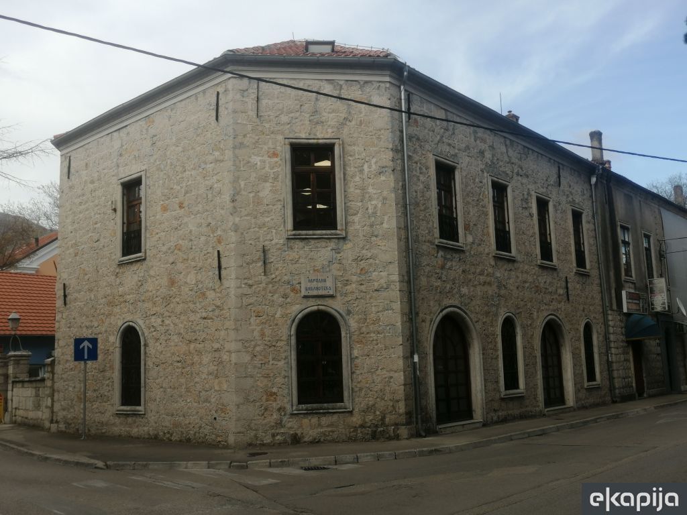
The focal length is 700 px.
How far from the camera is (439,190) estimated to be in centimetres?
1617

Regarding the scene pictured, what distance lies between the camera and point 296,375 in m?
13.6

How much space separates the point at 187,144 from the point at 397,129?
14.8 ft

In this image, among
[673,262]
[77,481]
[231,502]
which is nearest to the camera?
[231,502]

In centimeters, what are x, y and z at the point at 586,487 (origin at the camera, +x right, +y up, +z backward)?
(272, -258, -782)

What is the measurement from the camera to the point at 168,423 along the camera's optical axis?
14.6 m

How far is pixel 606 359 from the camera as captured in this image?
73.6ft

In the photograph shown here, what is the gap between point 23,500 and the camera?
8.49m

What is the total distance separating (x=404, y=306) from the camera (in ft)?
46.3

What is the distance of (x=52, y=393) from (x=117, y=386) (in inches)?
125

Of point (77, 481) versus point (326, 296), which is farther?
point (326, 296)

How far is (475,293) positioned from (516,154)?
16.0ft

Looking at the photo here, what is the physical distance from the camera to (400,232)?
14398 millimetres

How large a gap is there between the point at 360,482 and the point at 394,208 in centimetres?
636

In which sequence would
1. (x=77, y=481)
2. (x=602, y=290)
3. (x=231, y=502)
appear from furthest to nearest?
(x=602, y=290)
(x=77, y=481)
(x=231, y=502)

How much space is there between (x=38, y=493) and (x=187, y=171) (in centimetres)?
772

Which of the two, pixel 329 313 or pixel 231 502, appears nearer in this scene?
pixel 231 502

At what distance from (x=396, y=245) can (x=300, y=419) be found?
394 centimetres

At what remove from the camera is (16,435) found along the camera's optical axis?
55.4ft

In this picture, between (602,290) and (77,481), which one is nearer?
(77,481)

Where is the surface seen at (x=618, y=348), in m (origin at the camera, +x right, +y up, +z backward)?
(9.09, -3.01, -23.09)

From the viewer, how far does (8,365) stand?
67.4 feet

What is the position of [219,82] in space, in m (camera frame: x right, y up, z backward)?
(-2.57, 3.64, -14.48)
